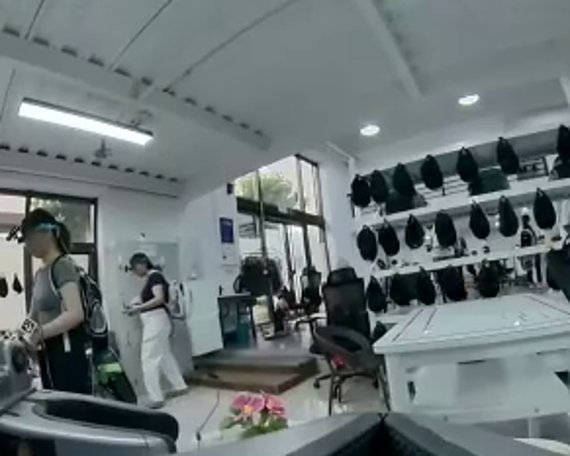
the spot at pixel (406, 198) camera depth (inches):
85.4
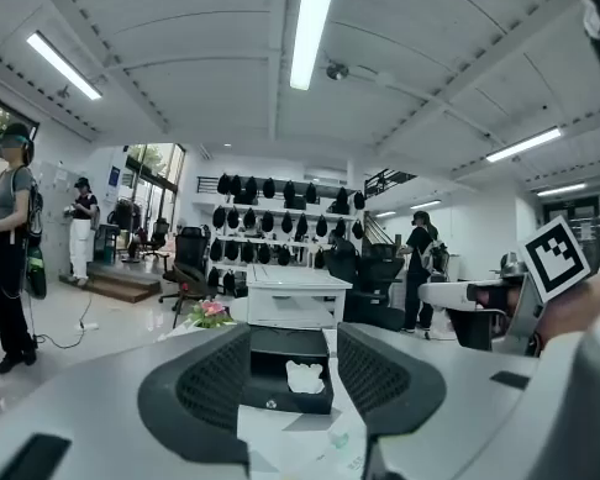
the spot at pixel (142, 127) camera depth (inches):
95.7
